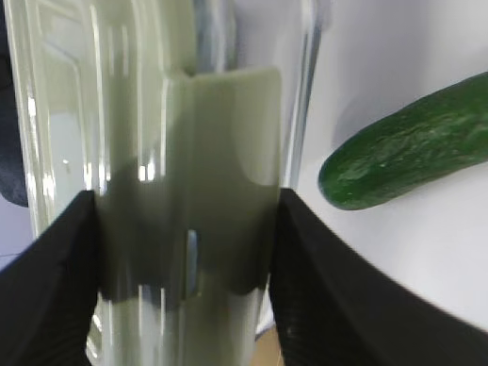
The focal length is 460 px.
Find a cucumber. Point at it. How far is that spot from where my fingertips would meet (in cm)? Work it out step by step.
Where the fingertips would meet: pixel (184, 220), depth ≈ 12.1 cm
Cucumber: pixel (436, 137), depth ≈ 23.0 cm
Forward = object depth − fingertip depth = 23.0 − 12.1 = 10.9 cm
Right of the fingertips ≈ 12.4 cm
Down from the fingertips ≈ -1.9 cm
Distance = √(forward² + right² + down²) = √(10.9² + 12.4² + (-1.9)²) = 16.6 cm
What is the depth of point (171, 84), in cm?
7.8
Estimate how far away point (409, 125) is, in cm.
24.2
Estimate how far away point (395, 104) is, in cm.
30.2
